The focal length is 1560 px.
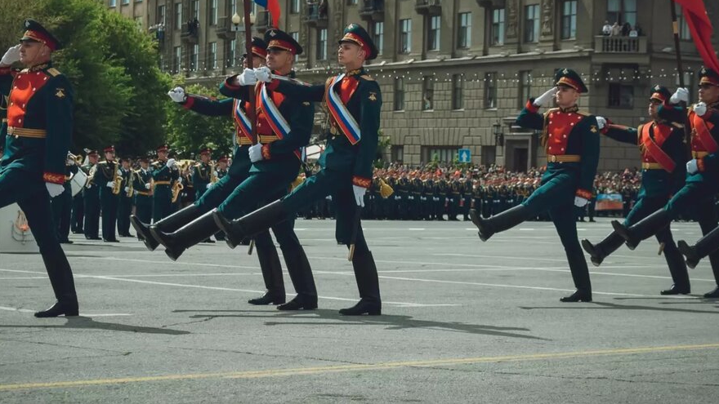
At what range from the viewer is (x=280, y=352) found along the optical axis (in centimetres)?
939

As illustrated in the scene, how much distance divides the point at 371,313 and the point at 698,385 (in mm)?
4245

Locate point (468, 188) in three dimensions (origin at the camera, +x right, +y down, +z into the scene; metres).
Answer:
(3.83, -0.49, 54.97)

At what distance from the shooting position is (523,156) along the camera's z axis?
70432 millimetres

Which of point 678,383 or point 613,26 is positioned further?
point 613,26

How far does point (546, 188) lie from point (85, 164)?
20.1 meters

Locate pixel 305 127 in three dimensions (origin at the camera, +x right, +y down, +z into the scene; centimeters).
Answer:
(-42, -58, 1229)

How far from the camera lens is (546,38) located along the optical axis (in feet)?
225

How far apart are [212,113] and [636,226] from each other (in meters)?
4.33

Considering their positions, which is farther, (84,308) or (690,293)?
(690,293)

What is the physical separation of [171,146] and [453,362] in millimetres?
67313

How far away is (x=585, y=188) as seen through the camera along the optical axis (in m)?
14.2

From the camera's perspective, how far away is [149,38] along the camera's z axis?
7572cm

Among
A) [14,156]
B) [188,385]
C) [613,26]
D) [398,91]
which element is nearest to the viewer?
[188,385]

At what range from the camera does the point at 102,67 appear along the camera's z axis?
6296cm

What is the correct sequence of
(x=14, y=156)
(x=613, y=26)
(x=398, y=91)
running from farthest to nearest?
1. (x=398, y=91)
2. (x=613, y=26)
3. (x=14, y=156)

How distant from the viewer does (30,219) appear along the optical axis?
11.4 metres

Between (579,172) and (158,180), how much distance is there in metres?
18.6

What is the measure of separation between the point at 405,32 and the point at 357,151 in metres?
65.8

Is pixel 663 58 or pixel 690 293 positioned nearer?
pixel 690 293

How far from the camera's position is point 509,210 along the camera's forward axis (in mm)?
14019

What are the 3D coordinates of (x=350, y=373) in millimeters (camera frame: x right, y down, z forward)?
(-46, 930, 8486)

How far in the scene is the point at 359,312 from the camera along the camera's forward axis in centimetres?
1225
